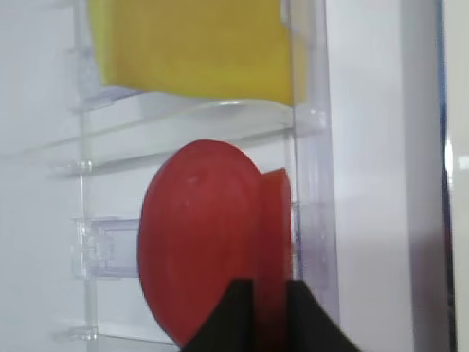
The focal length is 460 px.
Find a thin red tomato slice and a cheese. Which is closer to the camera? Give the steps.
Thin red tomato slice: pixel (270, 204), depth ≈ 10.8 cm
Cheese: pixel (189, 43), depth ≈ 17.8 cm
Depths: 10.8 < 17.8
Closer to the camera: thin red tomato slice
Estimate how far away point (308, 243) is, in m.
0.214
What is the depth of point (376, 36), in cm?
19.5
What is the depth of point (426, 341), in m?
0.187
